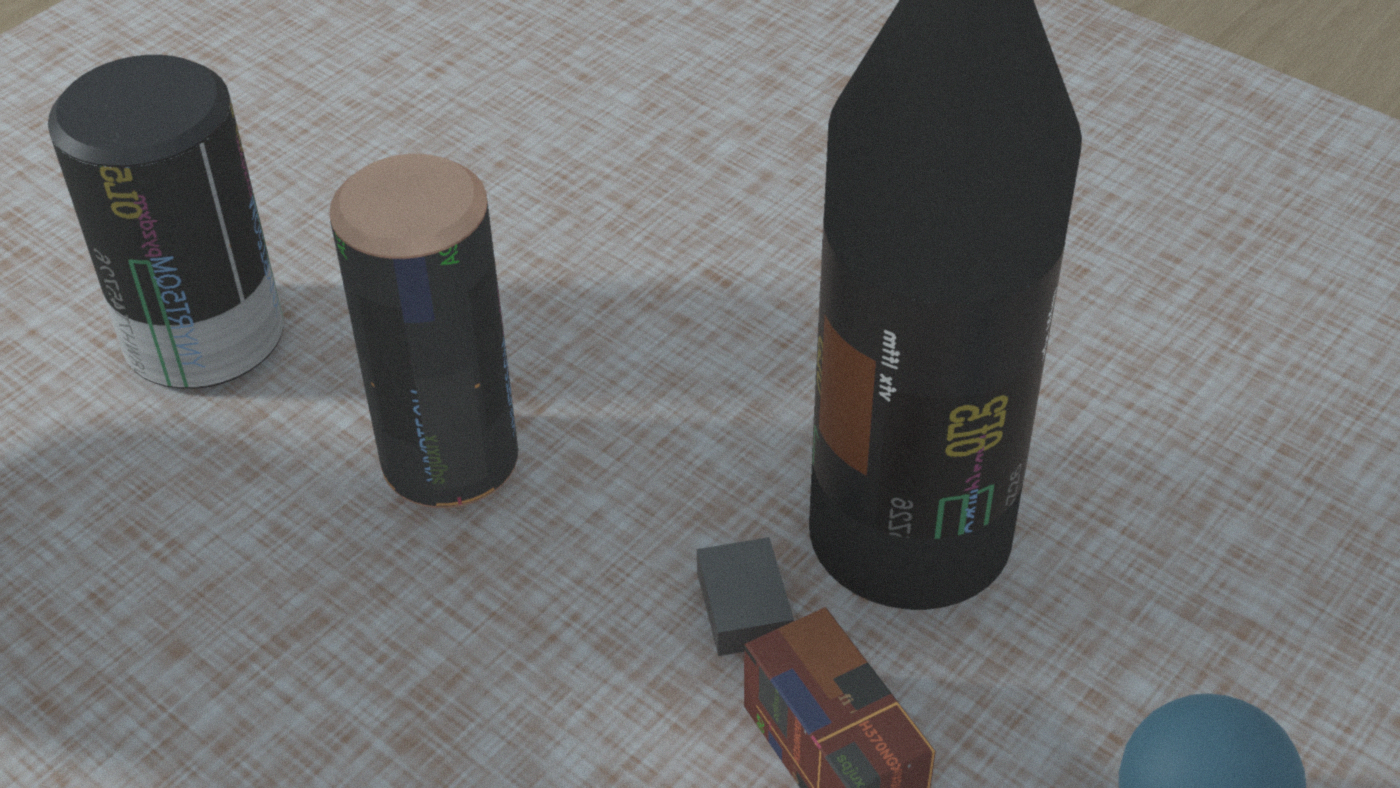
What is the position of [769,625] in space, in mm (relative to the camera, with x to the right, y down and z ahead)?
(24, 81, 633)

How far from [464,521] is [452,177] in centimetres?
14.0

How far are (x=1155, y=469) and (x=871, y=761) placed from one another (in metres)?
0.200

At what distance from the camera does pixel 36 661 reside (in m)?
0.642

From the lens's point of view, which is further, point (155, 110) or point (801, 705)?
point (155, 110)

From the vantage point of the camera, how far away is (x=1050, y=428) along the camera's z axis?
714 millimetres

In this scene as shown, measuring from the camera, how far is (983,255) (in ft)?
1.747

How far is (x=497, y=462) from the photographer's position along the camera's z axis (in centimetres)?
68.1

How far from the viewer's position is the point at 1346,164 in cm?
82.7

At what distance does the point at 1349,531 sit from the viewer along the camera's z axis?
0.676 metres

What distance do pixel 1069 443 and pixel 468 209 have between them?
0.845ft

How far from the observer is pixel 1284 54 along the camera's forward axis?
82.73 inches

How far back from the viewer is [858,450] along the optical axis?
606mm

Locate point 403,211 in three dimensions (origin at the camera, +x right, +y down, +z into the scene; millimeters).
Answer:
(-99, -61, 604)

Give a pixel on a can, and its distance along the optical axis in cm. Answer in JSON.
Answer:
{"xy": [427, 326], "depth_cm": 61.7}

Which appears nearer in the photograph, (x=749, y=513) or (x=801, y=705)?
(x=801, y=705)

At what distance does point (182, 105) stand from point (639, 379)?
20.6cm

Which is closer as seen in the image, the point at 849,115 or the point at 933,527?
the point at 849,115
